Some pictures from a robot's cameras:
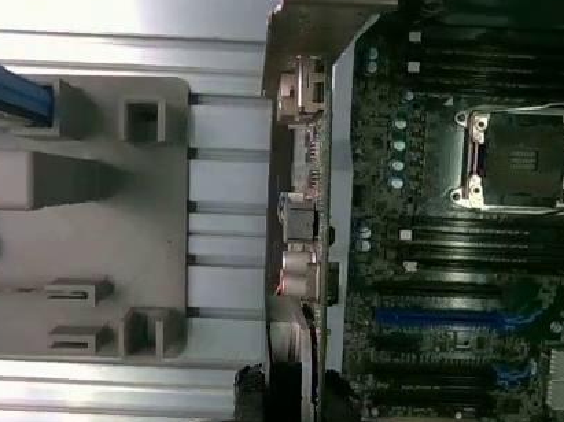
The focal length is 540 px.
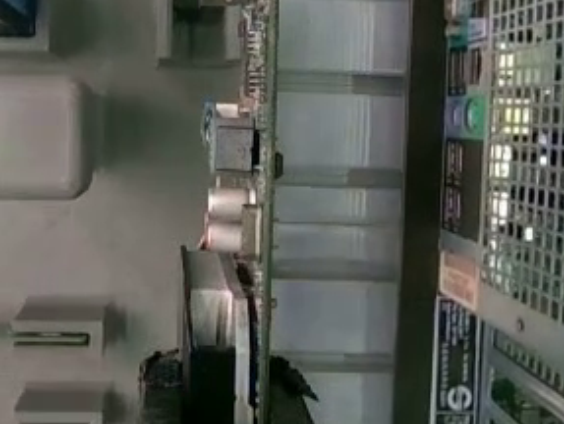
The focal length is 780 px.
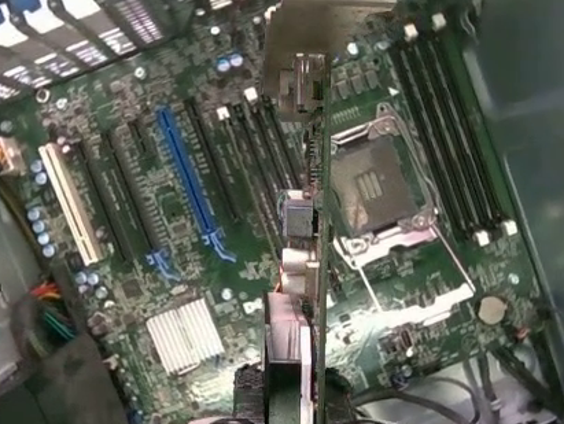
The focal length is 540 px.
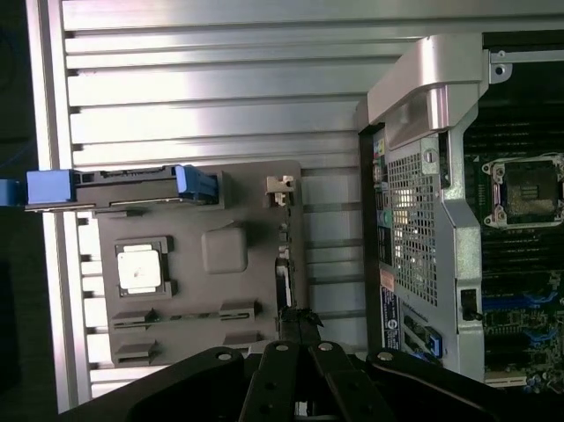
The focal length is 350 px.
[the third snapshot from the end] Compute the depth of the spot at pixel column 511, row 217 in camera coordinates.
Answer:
Approximately 26.4cm.
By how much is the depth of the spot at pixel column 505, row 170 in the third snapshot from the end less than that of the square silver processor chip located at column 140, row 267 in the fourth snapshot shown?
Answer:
8.7cm.
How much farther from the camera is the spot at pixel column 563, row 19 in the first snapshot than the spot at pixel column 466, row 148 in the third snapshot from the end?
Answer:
6.4cm.
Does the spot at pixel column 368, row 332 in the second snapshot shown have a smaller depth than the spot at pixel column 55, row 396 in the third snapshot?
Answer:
No.
